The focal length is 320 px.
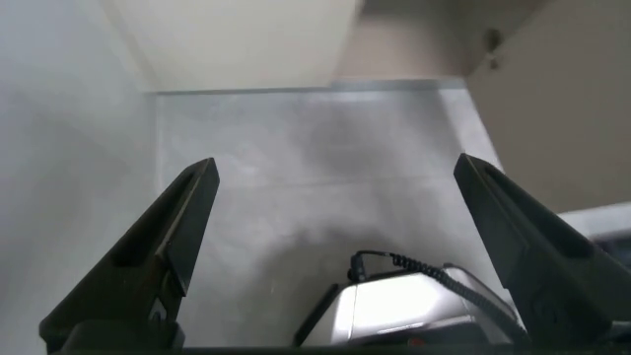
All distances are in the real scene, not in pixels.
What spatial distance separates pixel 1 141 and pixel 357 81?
0.653 m

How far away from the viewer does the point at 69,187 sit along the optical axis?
41.1 centimetres

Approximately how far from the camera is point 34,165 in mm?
348

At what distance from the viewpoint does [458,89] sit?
3.084ft

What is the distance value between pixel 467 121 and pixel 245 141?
2.053 feet

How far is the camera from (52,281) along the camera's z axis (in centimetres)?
37.2

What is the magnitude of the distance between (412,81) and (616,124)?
0.429 meters

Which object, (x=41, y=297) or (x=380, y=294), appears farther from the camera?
(x=380, y=294)

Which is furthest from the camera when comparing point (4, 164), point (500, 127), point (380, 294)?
point (500, 127)

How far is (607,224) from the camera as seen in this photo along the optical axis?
1.005 meters

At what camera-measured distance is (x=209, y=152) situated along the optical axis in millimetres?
776

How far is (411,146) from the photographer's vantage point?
34.40 inches

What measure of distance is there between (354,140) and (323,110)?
113 millimetres

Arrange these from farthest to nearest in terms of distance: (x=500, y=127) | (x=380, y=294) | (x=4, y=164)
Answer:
(x=500, y=127) → (x=380, y=294) → (x=4, y=164)

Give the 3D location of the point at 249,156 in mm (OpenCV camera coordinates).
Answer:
(-163, -59, 800)

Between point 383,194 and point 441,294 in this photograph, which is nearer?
point 441,294

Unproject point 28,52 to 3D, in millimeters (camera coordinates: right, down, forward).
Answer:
(-315, -139, 348)

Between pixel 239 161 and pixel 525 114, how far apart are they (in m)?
0.651

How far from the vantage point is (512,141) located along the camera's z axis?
723 millimetres

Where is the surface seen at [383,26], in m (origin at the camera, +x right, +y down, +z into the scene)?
(0.169, -0.385, 0.803)

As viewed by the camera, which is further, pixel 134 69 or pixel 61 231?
pixel 134 69

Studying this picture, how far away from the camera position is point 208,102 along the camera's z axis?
2.662 feet

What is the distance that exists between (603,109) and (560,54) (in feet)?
0.412
